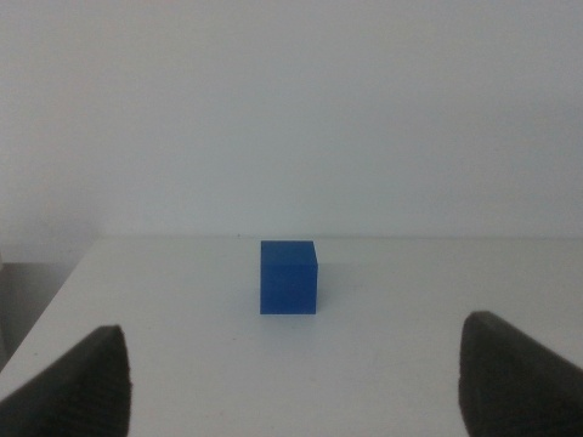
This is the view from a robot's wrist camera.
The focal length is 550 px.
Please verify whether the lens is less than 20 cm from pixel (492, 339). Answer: yes
